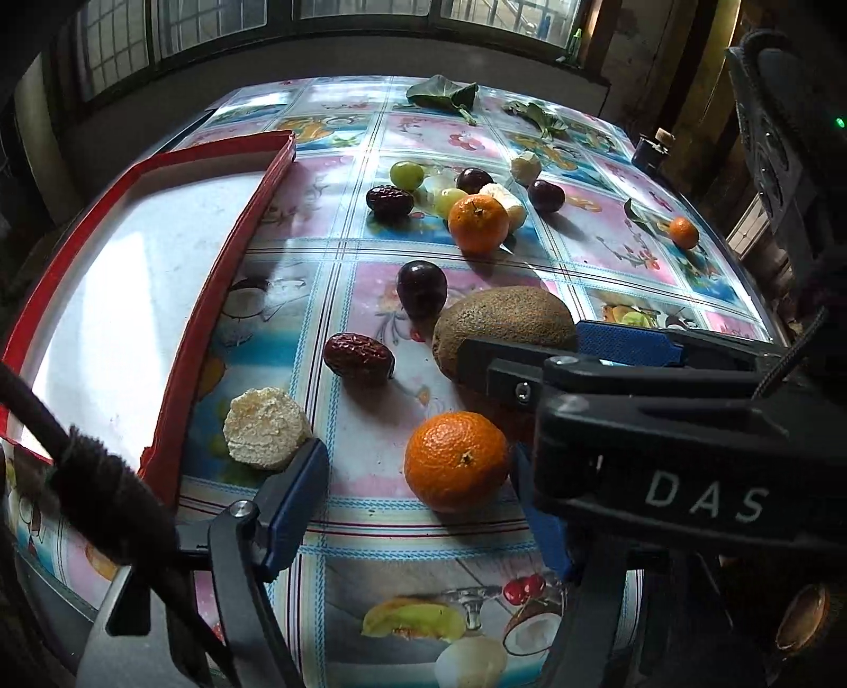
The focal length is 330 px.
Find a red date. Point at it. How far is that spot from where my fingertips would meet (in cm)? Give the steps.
Where the fingertips would meet: pixel (419, 443), depth: about 13.1 cm
Red date: pixel (360, 358), depth: about 12.5 cm
Forward = object depth - fingertip depth = 12.5 - 13.1 = -0.6 cm
Right of the fingertips: about -2.3 cm
Down from the fingertips: about -3.5 cm
Total distance = sqrt(forward^2 + right^2 + down^2) = sqrt((-0.6)^2 + (-2.3)^2 + (-3.5)^2) = 4.2 cm
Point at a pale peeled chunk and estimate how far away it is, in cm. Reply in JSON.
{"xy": [265, 434], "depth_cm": 10.4}
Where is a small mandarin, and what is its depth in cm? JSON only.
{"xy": [683, 232], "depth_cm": 24.1}
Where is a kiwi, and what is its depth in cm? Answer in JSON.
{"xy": [503, 323], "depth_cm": 11.9}
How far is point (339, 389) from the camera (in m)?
0.138
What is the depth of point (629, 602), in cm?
8.9
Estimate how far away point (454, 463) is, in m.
0.095
